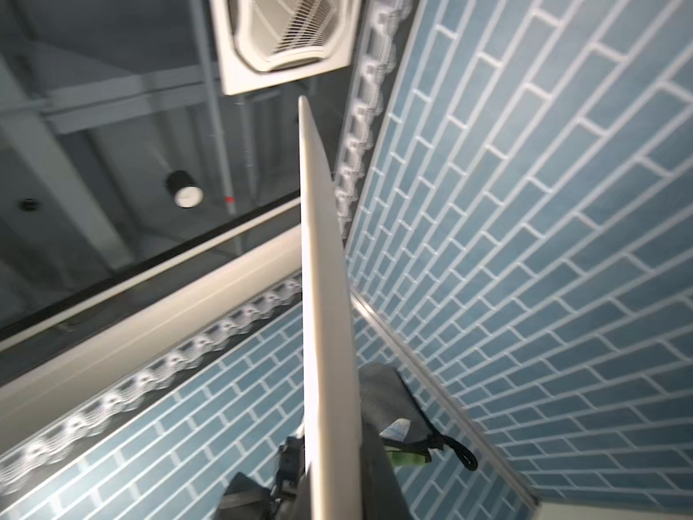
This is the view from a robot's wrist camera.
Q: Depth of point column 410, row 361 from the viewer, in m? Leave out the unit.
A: 0.923
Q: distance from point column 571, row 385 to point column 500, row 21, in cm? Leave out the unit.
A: 60.6
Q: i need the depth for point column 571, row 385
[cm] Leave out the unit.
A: 57.6
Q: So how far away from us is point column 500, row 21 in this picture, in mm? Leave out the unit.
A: 418
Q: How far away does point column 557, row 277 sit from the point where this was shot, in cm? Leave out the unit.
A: 50.8
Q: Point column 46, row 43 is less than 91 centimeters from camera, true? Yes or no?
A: no
